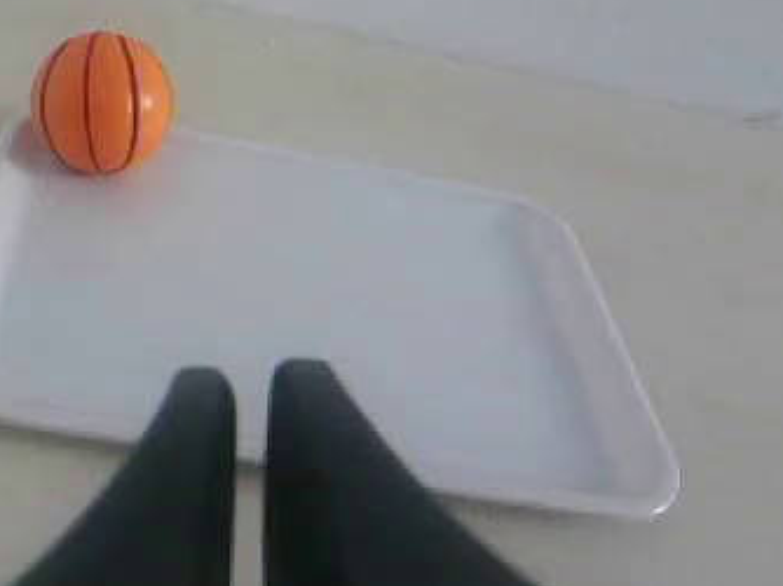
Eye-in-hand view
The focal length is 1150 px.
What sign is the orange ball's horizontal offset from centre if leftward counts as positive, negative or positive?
Positive.
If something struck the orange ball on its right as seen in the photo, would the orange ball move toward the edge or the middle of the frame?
The edge.
